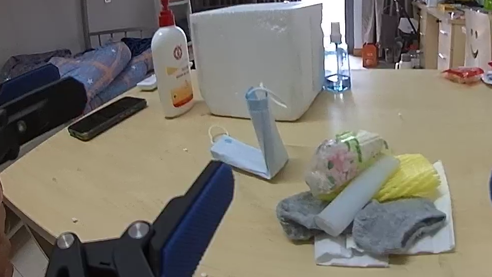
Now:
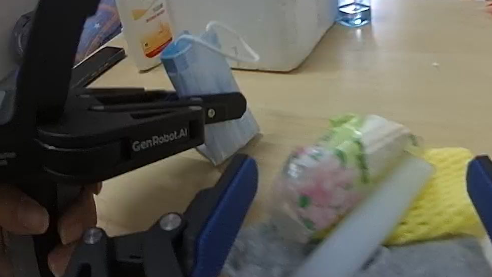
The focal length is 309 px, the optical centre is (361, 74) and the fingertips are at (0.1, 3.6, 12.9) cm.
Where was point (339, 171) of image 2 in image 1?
[347, 152]
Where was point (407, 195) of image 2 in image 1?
[384, 172]
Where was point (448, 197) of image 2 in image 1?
[409, 175]
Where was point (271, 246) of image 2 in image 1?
[304, 206]
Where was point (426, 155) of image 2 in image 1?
[394, 157]
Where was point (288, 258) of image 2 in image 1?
[316, 209]
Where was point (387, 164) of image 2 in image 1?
[371, 156]
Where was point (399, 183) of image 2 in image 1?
[379, 166]
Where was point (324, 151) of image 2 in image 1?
[338, 141]
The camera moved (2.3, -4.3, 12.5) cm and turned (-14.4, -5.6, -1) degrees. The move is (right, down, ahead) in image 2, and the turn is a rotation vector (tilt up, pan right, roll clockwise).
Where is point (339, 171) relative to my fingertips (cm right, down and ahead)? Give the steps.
Match in image 1: (347, 152)
Lens distortion: small
With the camera's turn undone = (347, 152) rotated by (14.4, 5.6, 1) degrees = (377, 73)
Disparity in y = 73 - 171 = -98 px
Pixels from centre = 73 - 74 = -1 px
Depth = (focal length · move down - pixels from centre · move ahead) / disparity = (309 · (-4.3) - (-1) · 12.5) / (-98) = (-1328.7 - (-12.5)) / (-98) = -1316.2 / (-98) = 13.4 cm
Right of the camera ≈ -1.0 cm
Down from the camera ≈ 4.4 cm
Offset = (right, down, depth) - fingertips = (-1.0, 4.4, 13.4) - (0.1, 3.6, 12.9) = (-1.1, 0.8, 0.5) cm
Between the fingers? yes
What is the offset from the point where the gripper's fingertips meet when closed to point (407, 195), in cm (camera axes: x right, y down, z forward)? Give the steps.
Match in image 1: (384, 172)
Lens distortion: small
With the camera's turn undone = (384, 172) rotated by (14.4, 5.6, 1) degrees = (412, 92)
Disparity in y = 92 - 195 = -103 px
Pixels from centre = 92 - 74 = 18 px
Depth = (focal length · move down - pixels from centre · move ahead) / disparity = (309 · (-4.3) - 18 · 12.5) / (-103) = (-1328.7 - 225) / (-103) = -1553.7 / (-103) = 15.1 cm
Right of the camera ≈ 2.4 cm
Down from the camera ≈ 6.3 cm
Offset = (right, down, depth) - fingertips = (2.4, 6.3, 15.1) - (0.1, 3.6, 12.9) = (2.3, 2.7, 2.2) cm
Between the fingers? no
